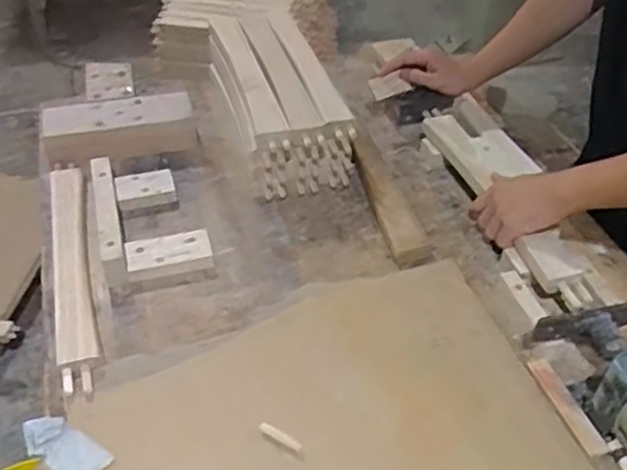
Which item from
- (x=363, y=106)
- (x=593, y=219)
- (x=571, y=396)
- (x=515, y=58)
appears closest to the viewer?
(x=571, y=396)

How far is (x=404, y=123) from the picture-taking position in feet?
3.679

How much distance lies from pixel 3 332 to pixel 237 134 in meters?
0.867

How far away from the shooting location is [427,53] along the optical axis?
1.106 meters

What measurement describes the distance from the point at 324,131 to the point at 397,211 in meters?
0.154

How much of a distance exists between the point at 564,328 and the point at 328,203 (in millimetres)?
380

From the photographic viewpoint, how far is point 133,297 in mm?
865

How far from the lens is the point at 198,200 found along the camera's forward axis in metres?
1.001

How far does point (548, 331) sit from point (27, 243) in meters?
1.543

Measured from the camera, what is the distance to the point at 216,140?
3.689ft

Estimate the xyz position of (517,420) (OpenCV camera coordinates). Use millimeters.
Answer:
(220, 200, 747)

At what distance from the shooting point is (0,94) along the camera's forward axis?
253.7cm

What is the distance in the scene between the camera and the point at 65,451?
0.704m

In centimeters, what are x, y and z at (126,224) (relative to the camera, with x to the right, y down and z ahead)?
(-26.3, -1.4, 96.8)

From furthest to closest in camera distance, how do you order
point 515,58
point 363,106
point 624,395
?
point 363,106, point 515,58, point 624,395

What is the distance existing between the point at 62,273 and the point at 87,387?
0.564 feet

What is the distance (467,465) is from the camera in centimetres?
70.2

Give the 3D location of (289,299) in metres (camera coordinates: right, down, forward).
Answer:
(-0.031, 0.082, 0.872)

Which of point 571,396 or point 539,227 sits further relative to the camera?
point 539,227

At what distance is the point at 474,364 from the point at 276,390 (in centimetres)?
23.5

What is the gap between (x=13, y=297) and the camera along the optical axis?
178.3cm

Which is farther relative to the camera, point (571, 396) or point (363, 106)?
point (363, 106)

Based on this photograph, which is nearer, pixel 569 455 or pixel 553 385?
pixel 569 455
